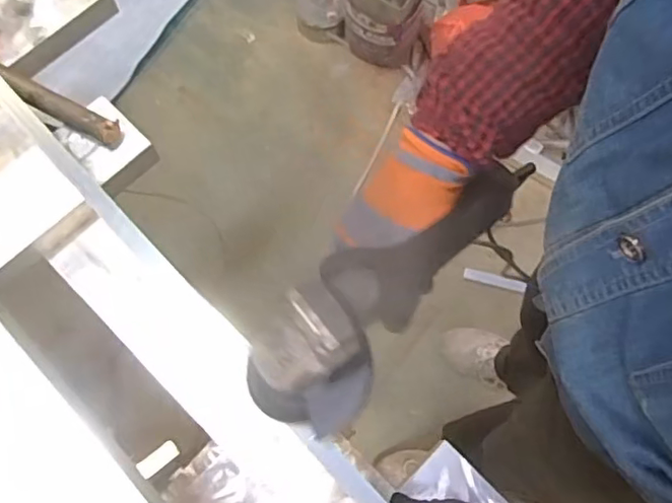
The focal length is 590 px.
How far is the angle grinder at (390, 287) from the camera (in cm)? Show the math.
Edge pixels: (493, 161), (299, 423)
Actual size ≈ 27.3 cm
Size in pixels = sqrt((493 - 299)^2 + (423 - 161)^2) = 326 px
Distance from the camera = focal length * actual size / size in pixels = 590 * 27.3 / 326 = 49.4 cm
